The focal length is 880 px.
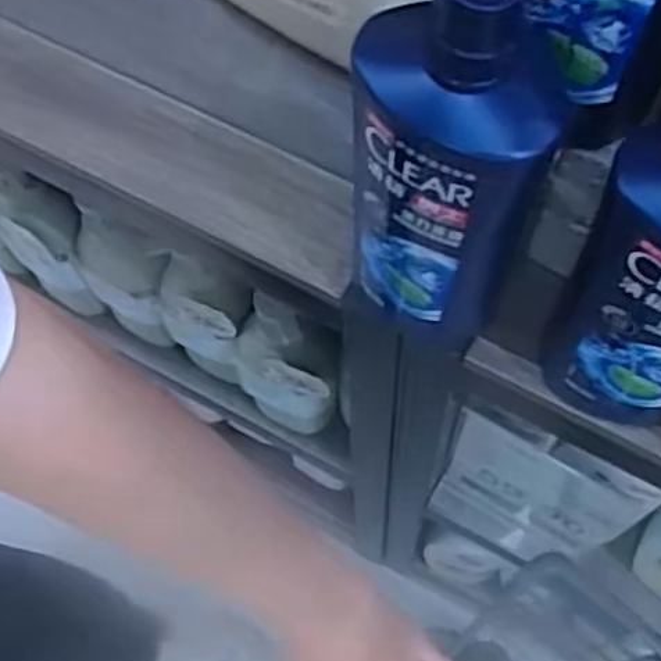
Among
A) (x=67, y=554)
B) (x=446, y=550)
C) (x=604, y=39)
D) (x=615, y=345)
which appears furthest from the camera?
(x=446, y=550)

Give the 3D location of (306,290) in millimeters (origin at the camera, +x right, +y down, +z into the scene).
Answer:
(-14, -23, 528)

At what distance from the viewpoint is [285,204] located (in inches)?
21.10

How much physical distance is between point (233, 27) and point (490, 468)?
393mm

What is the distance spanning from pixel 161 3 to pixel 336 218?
20.0 cm

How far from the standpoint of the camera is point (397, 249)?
418 millimetres

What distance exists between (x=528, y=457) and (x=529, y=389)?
8.42 inches

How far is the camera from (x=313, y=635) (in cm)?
43.2

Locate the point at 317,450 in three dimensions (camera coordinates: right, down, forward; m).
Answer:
(-0.013, 0.122, 0.884)

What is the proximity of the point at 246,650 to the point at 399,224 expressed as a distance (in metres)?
0.880

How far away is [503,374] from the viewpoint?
0.493m

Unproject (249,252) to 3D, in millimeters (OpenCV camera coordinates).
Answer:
(-48, -46, 532)

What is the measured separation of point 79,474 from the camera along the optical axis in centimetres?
29.1

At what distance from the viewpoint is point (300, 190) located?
53.9 centimetres

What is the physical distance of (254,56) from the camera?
1.888 feet

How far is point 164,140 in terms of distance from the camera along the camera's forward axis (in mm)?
560

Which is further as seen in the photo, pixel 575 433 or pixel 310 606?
pixel 575 433

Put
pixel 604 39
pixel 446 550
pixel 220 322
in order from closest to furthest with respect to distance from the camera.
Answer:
pixel 604 39, pixel 220 322, pixel 446 550

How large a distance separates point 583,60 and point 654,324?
113 mm

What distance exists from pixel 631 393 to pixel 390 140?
0.181m

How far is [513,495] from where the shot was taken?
29.28 inches

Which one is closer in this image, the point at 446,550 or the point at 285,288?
the point at 285,288

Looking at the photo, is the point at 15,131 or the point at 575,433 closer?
the point at 575,433
